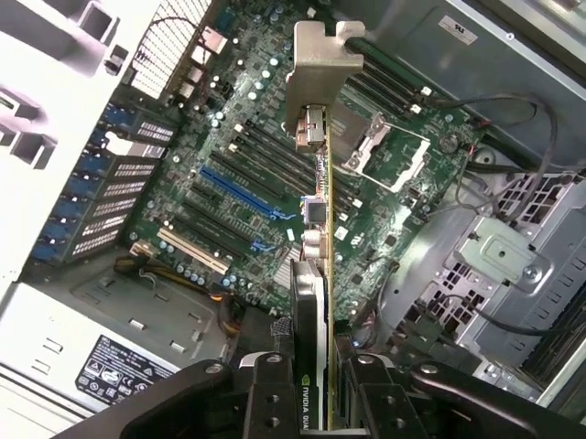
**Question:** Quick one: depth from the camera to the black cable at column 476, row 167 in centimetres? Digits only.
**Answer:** 41.0

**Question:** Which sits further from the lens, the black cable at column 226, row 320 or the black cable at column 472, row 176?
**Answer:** black cable at column 472, row 176

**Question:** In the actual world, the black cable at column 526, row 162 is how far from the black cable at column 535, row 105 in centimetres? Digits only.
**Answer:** 13.5

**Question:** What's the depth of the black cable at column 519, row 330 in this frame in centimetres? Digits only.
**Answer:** 34.0

